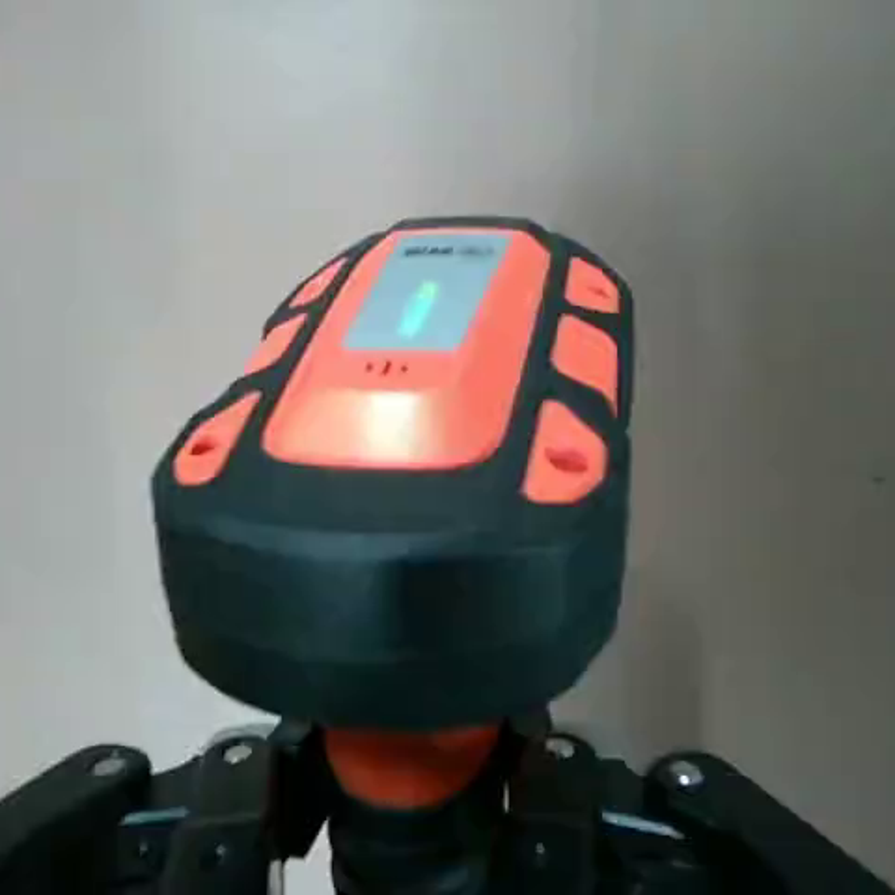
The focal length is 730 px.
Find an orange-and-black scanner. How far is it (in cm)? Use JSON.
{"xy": [390, 513], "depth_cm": 7.9}
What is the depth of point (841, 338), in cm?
29.9
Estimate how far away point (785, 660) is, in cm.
30.3
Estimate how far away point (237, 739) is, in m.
0.12
